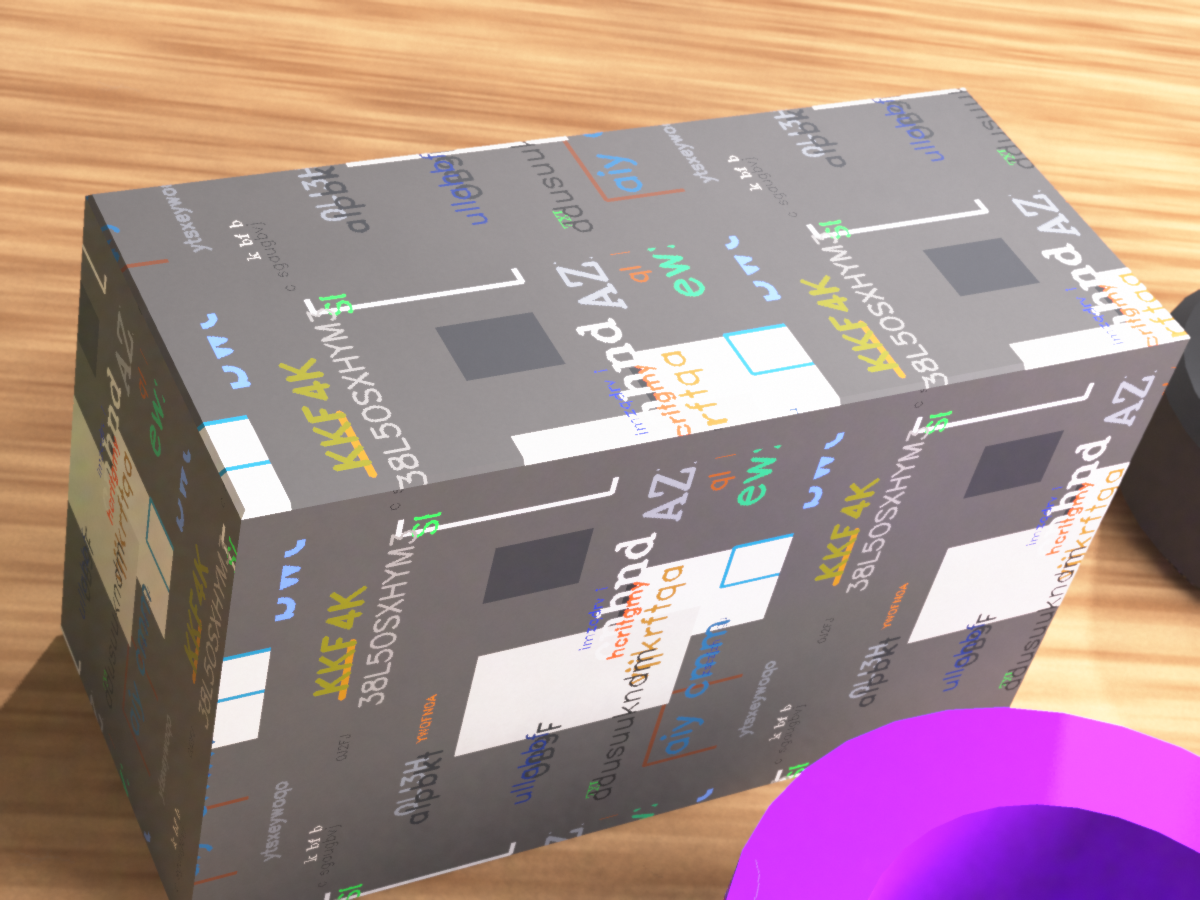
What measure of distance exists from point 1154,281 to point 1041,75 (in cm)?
8.6

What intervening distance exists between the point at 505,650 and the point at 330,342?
0.182 ft

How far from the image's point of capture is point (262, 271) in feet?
1.103

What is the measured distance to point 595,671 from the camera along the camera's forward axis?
0.362 m

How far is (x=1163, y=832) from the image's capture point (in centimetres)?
35.9

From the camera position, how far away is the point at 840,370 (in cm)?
34.6

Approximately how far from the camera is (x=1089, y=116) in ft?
1.975

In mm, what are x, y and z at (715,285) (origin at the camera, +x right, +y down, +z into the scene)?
(18, -26, 355)

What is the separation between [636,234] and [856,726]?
0.348 feet

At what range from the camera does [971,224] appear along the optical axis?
0.381 meters

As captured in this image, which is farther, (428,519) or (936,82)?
(936,82)

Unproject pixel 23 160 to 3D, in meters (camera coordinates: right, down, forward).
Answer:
(-0.126, -0.063, 0.501)

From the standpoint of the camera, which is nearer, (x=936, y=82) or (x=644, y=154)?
(x=644, y=154)

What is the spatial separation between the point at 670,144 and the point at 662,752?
102 mm

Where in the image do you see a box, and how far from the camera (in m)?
(575, 476), 0.325 m

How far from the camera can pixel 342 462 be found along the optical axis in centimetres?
31.0

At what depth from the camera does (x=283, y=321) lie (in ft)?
1.079

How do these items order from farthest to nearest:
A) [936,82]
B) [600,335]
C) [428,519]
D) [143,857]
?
1. [936,82]
2. [143,857]
3. [600,335]
4. [428,519]
